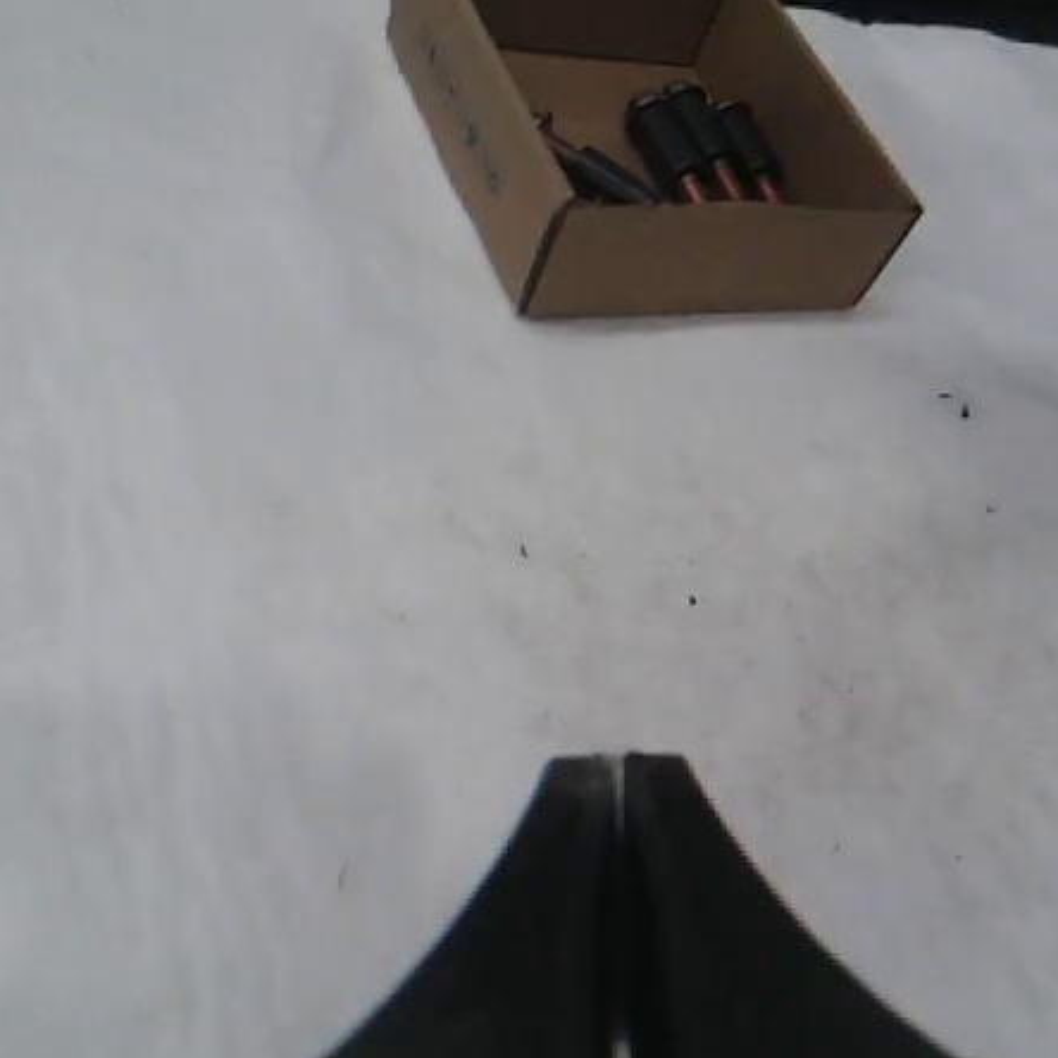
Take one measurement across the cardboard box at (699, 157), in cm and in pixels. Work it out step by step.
Real size ≈ 16.0 cm
Edges: (442, 157), (885, 157)
Apparent size = 885 − 442 = 443 px
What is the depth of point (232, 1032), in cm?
23.3
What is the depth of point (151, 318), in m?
0.330
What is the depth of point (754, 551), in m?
0.358
